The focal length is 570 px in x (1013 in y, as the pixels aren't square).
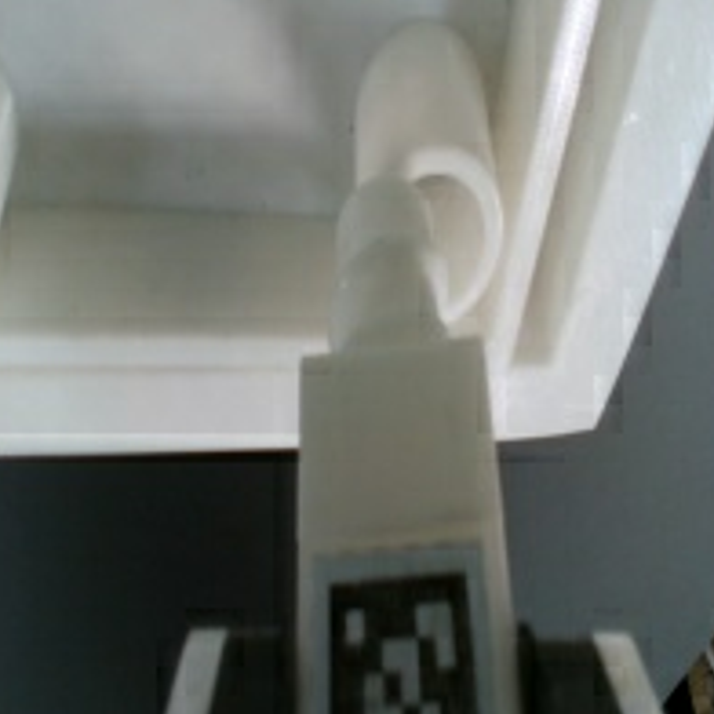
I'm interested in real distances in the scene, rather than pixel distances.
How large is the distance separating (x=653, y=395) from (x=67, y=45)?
19.7 cm

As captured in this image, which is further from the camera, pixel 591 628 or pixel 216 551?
pixel 591 628

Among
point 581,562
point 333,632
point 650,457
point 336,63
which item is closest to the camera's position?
point 333,632

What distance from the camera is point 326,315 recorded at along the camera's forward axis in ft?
0.48

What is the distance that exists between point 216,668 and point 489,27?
0.337ft

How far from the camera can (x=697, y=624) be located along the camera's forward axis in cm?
30.5

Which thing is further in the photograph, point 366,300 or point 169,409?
point 169,409

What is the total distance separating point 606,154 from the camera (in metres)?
0.12

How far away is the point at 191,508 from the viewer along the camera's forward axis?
0.23 m

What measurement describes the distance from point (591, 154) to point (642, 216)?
0.056 ft

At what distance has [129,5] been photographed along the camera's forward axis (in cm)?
13.1

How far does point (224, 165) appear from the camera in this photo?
0.15 meters

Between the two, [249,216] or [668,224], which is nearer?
[668,224]

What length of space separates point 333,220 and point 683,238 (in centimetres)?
10.8

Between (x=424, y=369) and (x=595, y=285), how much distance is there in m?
0.07

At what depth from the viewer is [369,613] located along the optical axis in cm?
7.5

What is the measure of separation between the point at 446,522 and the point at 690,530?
0.23 meters

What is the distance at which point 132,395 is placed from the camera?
15.1cm

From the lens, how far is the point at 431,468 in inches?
3.13

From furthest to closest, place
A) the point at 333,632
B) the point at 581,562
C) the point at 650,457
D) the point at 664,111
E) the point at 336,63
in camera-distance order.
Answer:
the point at 581,562 → the point at 650,457 → the point at 336,63 → the point at 664,111 → the point at 333,632

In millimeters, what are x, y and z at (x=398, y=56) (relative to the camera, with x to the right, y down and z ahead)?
(10, -38, 131)

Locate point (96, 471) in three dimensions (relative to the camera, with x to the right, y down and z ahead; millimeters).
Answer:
(-95, 24, 212)

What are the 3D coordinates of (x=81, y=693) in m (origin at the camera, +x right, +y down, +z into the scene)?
(-0.142, 0.098, 0.299)
